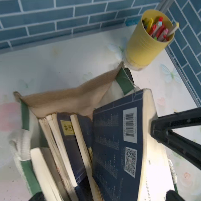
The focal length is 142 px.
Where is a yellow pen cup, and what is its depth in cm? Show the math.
Pixel: (145, 42)
Endpoints: (133, 32), (162, 49)
Apparent size = √((162 - 133)² + (49 - 32)²) = 34 px
Actual size ≈ 10.5 cm
Depth = focal length × actual size / apparent size = 142 × 10.5 / 34 = 43.9 cm
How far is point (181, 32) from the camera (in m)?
0.60
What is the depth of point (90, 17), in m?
0.51
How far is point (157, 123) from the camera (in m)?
0.13
